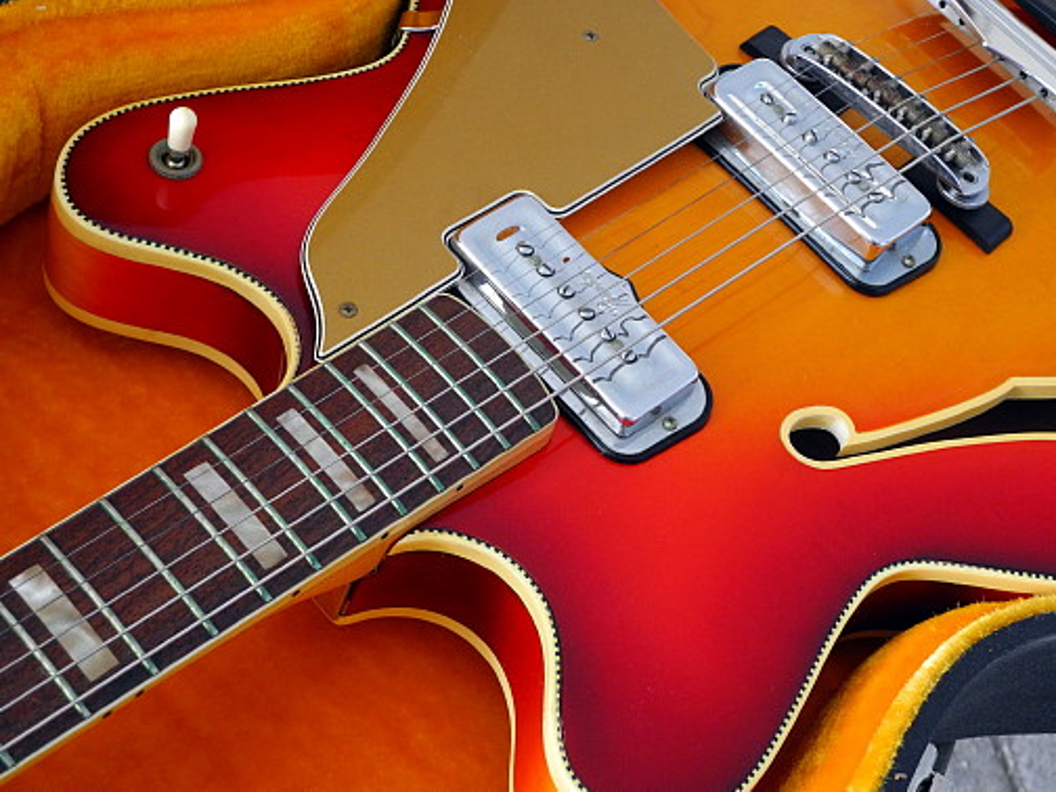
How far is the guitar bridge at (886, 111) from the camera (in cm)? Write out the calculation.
Endpoints: (794, 38), (989, 198)
True size ≈ 8.7 cm
Apparent size = √((989 - 794)² + (198 - 38)²) = 252 px
Focal length ≈ 2000 px
Depth = focal length × true size / apparent size = 2000 × 8.7 / 252 = 69.0 cm
